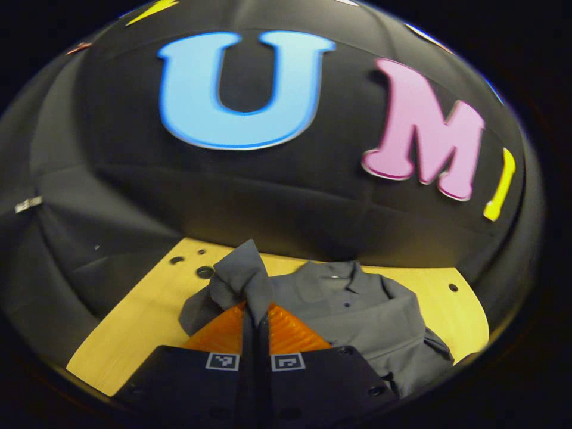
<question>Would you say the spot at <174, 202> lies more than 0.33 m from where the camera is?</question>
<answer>Yes.</answer>
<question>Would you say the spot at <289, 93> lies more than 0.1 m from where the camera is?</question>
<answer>Yes.</answer>
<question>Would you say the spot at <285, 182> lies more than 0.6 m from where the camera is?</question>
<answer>No.</answer>
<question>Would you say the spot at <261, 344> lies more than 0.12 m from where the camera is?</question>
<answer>No.</answer>
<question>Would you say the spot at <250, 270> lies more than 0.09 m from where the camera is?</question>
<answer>Yes.</answer>
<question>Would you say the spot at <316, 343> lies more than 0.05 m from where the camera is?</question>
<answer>Yes.</answer>
